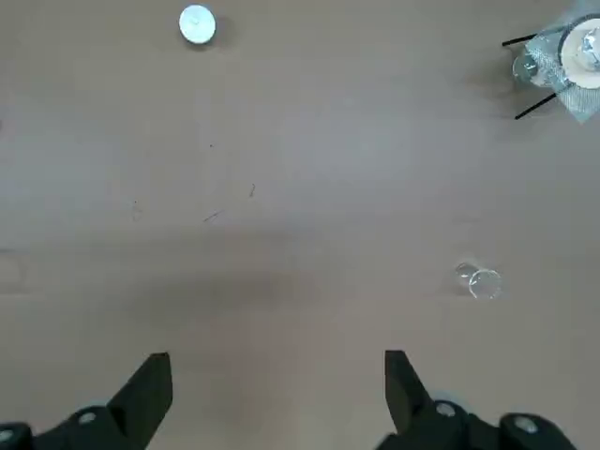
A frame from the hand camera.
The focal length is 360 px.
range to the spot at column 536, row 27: 22.2 in
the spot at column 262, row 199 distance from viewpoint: 23.5 in
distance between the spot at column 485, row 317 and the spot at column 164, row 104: 25.2 in
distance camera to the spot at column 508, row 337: 24.6 in
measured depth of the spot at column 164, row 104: 22.7 in
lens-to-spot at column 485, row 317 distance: 24.5 in
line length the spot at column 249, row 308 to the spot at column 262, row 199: 7.4 in
